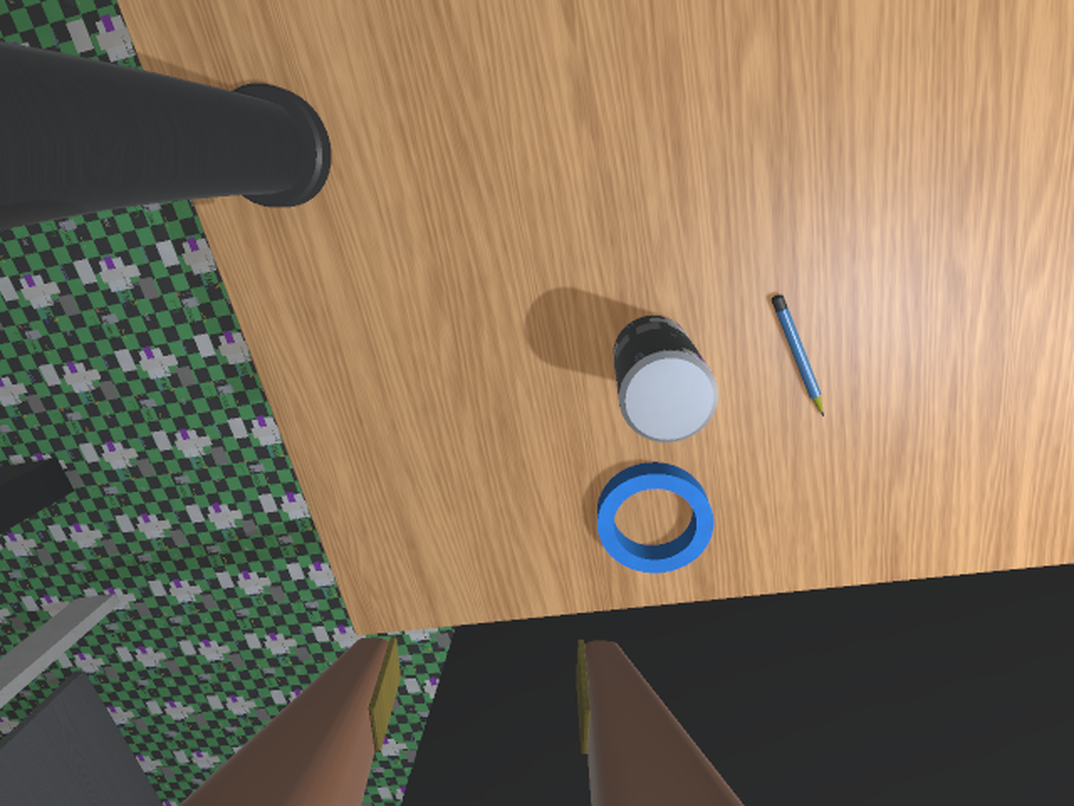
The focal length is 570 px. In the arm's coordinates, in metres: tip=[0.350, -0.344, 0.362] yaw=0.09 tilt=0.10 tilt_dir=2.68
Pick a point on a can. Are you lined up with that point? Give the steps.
Can: pixel (662, 380)
Going straight down, the gripper lands at: (564, 307)
Gap right in the picture: about 0.070 m
Gap up in the picture: about -0.023 m
Picture right, in the arm's axes = (cos(yaw), sin(yaw)) = (cos(0.09), sin(0.09)) = (0.996, 0.090)
Picture up, in the arm's axes = (-sin(yaw), cos(yaw)) = (-0.090, 0.996)
Move = gap right * picture right + gap up * picture up = 0.070 * (0.996, 0.090) + (-0.023) * (-0.090, 0.996) = (0.072, -0.017) m
New position = tip + move = (0.350, -0.344) + (0.072, -0.017) = (0.422, -0.361) m
Distance to move = sqrt(0.072^2 + (-0.017)^2) = 0.074 m
Lined up (within 0.02 m)? 0.074 >= 0.02, so no
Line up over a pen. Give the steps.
Pen: pixel (797, 350)
Going straight down, the gripper lands at: (564, 307)
Gap right in the picture: about 0.195 m
Gap up in the picture: about -0.030 m
Picture right, in the arm's axes = (cos(yaw), sin(yaw)) = (cos(0.09), sin(0.09)) = (0.996, 0.090)
Picture up, in the arm's axes = (-sin(yaw), cos(yaw)) = (-0.090, 0.996)
Move = gap right * picture right + gap up * picture up = 0.195 * (0.996, 0.090) + (-0.030) * (-0.090, 0.996) = (0.197, -0.012) m
New position = tip + move = (0.350, -0.344) + (0.197, -0.012) = (0.547, -0.356) m
Distance to move = sqrt(0.197^2 + (-0.012)^2) = 0.197 m
Lined up before the move (within 0.02 m)? 0.197 >= 0.02, so no
